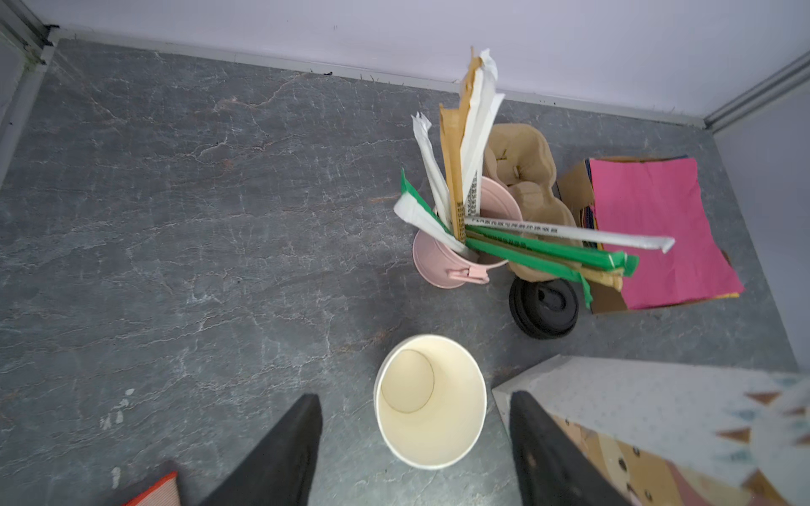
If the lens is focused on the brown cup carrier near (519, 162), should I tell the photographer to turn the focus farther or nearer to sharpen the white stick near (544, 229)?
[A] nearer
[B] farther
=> A
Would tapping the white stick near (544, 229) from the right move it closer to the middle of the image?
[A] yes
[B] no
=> A
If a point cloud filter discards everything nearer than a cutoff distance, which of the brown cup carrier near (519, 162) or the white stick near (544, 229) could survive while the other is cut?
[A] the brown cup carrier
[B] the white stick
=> A
